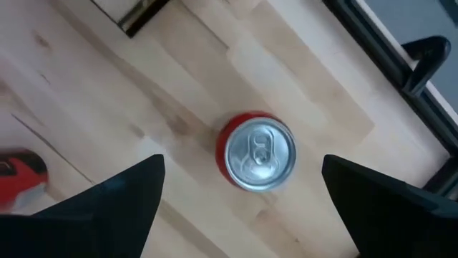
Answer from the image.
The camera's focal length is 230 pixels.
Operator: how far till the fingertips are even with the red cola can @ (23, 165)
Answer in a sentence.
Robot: In the gripper's forward direction, the gap from the tips to the red cola can @ (23, 165) measures 4.4 inches.
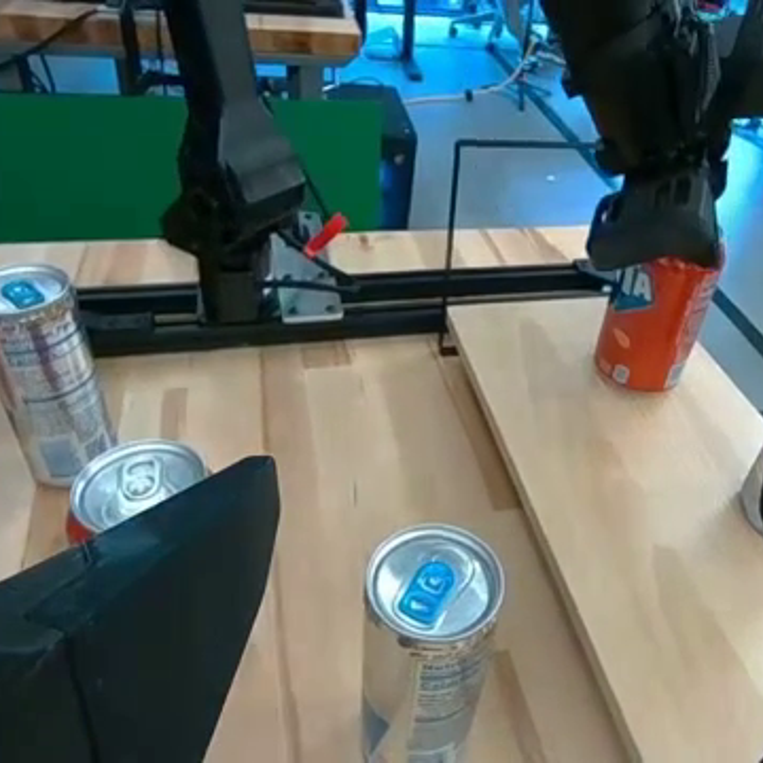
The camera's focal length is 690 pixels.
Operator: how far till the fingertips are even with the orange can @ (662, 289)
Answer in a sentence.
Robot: In the gripper's forward direction, the gap from the tips to the orange can @ (662, 289) measures 13.6 inches.
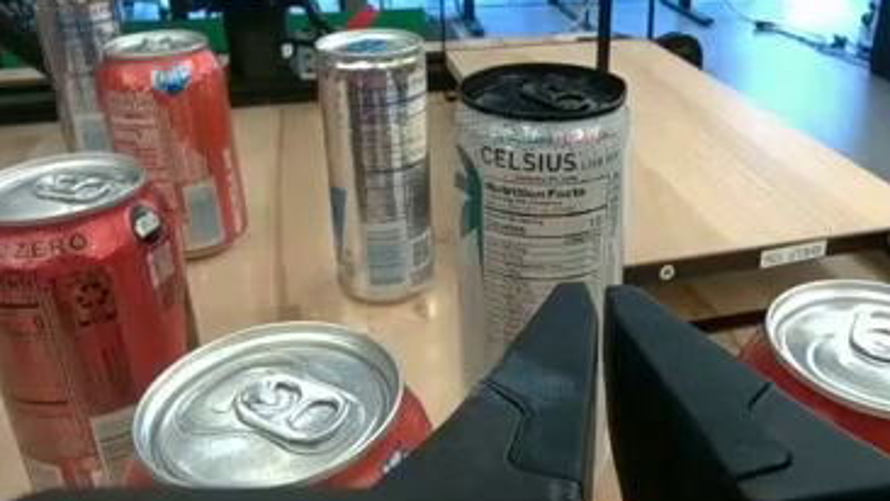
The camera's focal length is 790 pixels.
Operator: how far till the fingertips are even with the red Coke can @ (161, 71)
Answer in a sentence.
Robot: In the gripper's forward direction, the gap from the tips to the red Coke can @ (161, 71) measures 12.3 inches.
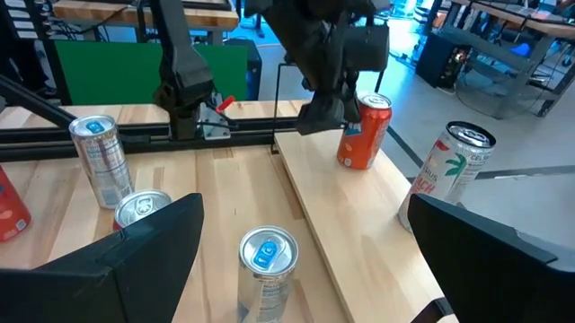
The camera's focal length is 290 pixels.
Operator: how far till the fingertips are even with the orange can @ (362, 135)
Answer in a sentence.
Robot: In the gripper's forward direction, the gap from the tips to the orange can @ (362, 135) measures 13.7 inches.
